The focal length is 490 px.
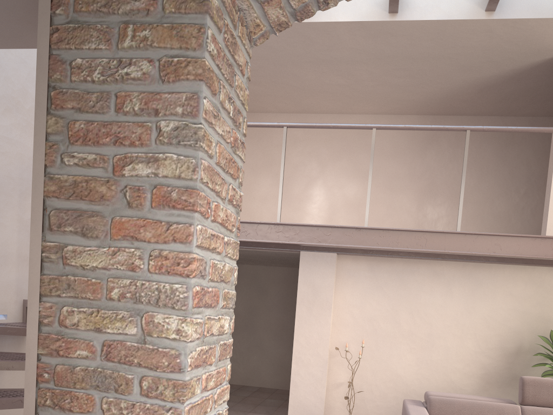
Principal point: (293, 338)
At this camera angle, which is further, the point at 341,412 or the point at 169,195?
the point at 341,412

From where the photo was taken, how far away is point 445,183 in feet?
23.0

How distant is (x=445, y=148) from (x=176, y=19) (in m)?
6.58

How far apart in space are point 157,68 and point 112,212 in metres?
0.37

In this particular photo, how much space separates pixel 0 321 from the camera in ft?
12.2

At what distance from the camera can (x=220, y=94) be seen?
130 cm

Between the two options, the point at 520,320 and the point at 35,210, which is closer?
the point at 35,210

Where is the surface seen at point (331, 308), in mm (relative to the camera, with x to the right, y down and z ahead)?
(420, -330, 5376)

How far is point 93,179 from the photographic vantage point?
1.24 metres

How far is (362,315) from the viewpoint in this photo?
5.50 meters

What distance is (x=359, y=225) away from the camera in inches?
285

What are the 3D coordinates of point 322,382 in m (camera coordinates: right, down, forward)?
(0.33, 0.49, 5.44)

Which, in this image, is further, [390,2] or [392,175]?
[392,175]

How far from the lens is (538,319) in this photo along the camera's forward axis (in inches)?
205

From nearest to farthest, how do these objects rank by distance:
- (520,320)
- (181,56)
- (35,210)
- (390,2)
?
(181,56) → (35,210) → (390,2) → (520,320)

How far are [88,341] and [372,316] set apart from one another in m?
4.46

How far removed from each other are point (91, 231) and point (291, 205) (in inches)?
252

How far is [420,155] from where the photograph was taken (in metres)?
7.04

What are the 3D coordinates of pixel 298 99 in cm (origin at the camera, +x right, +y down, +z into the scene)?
(7, -331, 677)

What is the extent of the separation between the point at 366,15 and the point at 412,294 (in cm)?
281

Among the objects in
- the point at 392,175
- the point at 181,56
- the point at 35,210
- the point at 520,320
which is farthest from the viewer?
the point at 392,175

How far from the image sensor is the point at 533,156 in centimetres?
679

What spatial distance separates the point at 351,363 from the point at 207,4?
15.1 feet
